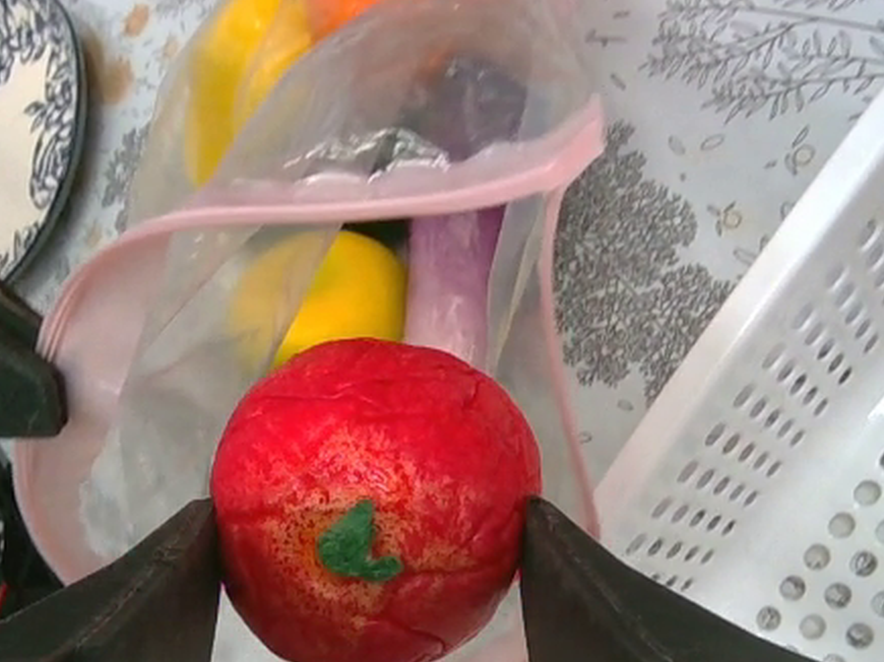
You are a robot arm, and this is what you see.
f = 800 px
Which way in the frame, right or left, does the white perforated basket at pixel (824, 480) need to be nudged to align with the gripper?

Left

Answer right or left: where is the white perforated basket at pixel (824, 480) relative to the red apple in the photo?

Right

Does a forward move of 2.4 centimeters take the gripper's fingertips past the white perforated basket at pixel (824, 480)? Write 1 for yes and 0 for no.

0

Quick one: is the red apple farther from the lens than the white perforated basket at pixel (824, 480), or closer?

Closer

